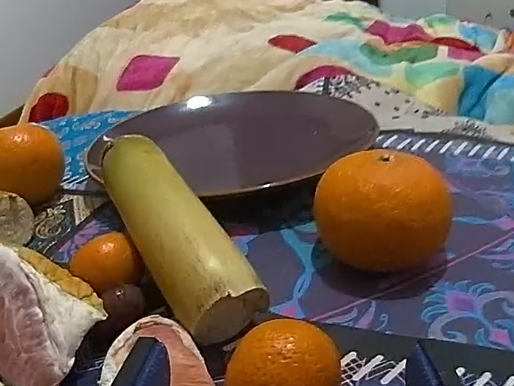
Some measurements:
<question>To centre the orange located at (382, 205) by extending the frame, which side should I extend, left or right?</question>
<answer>right</answer>
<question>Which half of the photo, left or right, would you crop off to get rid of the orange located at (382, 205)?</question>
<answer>right</answer>
